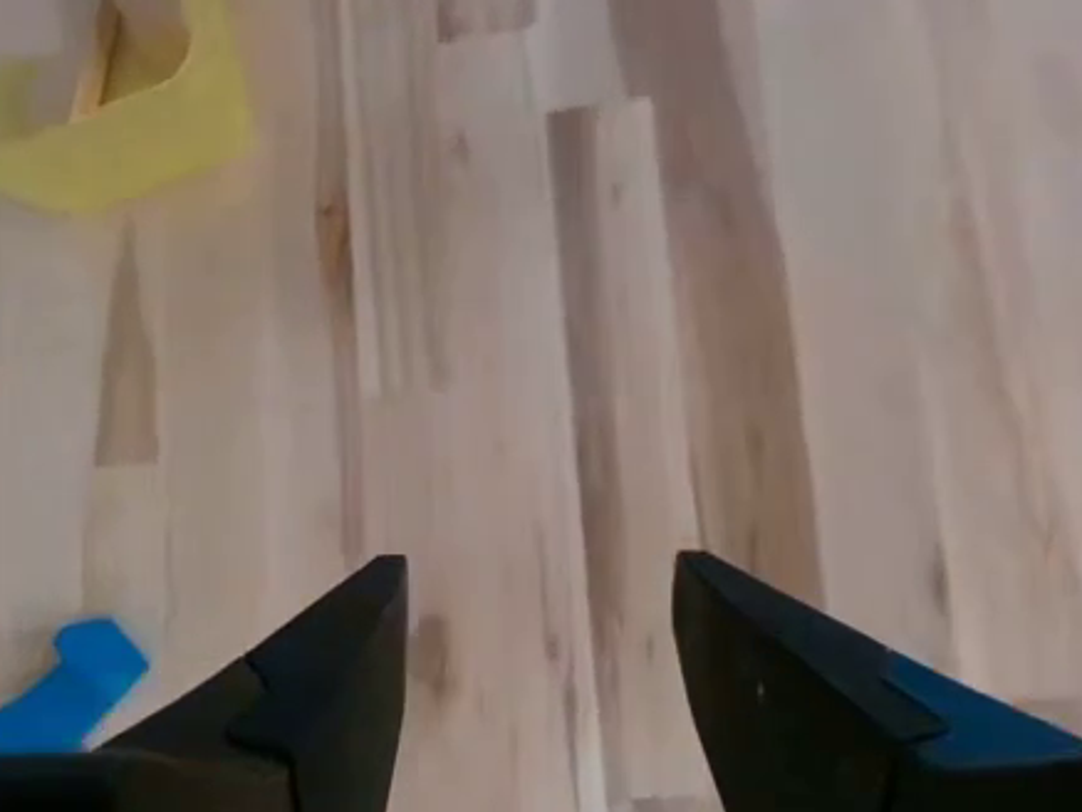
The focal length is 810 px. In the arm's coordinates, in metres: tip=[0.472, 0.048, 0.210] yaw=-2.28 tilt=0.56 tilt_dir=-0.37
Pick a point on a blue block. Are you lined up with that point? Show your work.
Blue block: at (48, 719)
Spot straight below the gripper: (611, 582)
Error right in the image ≈ -0.228 m
Error up in the image ≈ -0.056 m
Image right, in the arm's axes = (cos(yaw), sin(yaw)) = (cos(-2.28), sin(-2.28)) = (-0.651, -0.759)
Image up, in the arm's axes = (-sin(yaw), cos(yaw)) = (0.759, -0.651)
Move = error right × image right + error up × image up = -0.228 × (-0.651, -0.759) + (-0.056) × (0.759, -0.651) = (0.106, 0.210) m
Goal = tip + move = (0.472, 0.048) + (0.106, 0.210) = (0.578, 0.258) m
Length of the move = √(0.106² + 0.210²) = 0.235 m
Lined up (within 0.02 m)? 0.235 ≥ 0.02, so no
